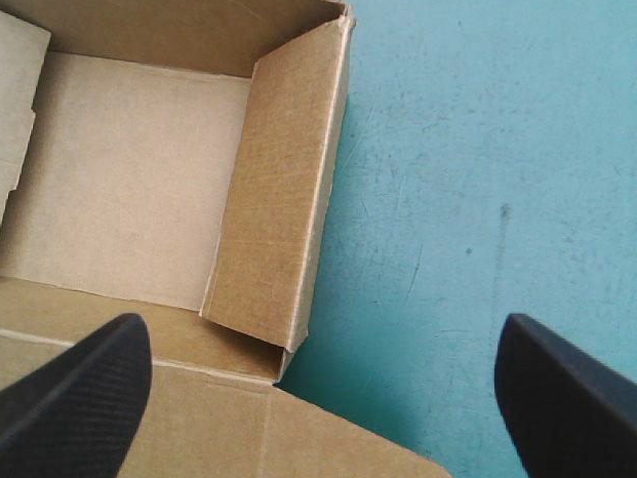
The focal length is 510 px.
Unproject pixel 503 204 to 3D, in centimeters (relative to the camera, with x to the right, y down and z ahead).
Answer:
(12.8, -2.4, 35.4)

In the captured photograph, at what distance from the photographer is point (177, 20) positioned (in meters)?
0.303

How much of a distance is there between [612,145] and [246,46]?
26.0 cm

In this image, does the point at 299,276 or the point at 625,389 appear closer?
the point at 625,389

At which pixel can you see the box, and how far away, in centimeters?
(133, 178), 37.4 centimeters

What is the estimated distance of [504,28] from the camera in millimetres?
373

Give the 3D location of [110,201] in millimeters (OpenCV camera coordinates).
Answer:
(-153, -28, 373)

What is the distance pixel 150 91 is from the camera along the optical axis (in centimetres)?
38.0

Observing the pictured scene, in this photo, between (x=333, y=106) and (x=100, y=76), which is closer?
(x=333, y=106)

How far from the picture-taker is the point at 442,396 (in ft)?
1.111

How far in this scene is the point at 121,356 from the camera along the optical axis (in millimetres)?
107

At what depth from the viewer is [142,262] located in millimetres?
366

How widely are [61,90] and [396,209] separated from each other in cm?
26.9

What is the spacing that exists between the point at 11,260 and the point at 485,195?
34.2 cm

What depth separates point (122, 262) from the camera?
0.367 m

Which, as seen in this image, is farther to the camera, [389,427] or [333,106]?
[389,427]

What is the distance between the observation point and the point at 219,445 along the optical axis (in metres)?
0.224

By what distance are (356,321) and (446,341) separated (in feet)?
0.200
